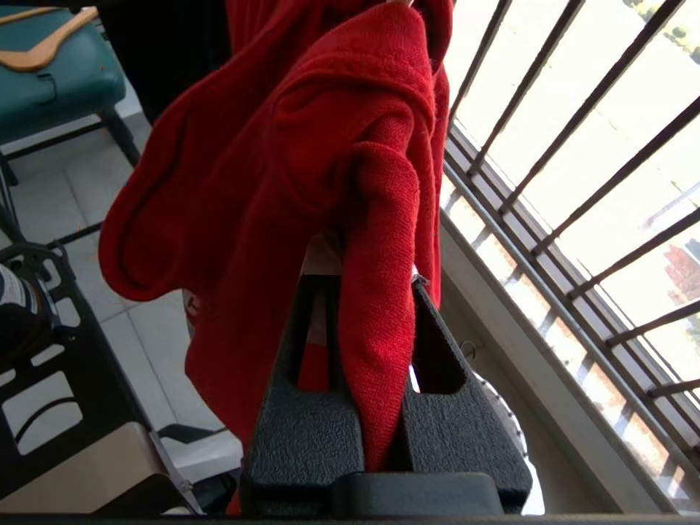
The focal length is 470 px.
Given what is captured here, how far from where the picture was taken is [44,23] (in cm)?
91.2

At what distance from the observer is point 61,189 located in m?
1.413

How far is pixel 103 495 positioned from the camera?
15.53 inches

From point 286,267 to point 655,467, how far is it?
1.159 m

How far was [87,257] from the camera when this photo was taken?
1383mm

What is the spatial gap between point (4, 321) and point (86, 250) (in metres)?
1.112

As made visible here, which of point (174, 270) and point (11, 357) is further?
point (11, 357)

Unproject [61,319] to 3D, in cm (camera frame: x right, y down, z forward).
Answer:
(-29.9, 6.0, 46.9)

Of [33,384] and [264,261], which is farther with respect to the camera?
[33,384]

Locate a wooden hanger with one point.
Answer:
(23, 60)

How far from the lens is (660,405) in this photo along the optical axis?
99.7cm

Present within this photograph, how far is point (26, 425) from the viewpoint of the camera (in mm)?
423

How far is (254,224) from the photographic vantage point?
13.1cm

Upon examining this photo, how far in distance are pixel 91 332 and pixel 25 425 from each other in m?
0.102

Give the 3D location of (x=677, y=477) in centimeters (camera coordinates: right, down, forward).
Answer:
(65.9, 43.3, 98.5)

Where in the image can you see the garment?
(313, 145)

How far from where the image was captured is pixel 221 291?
156 mm

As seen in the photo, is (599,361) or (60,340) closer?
(60,340)

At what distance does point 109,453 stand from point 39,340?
134 mm
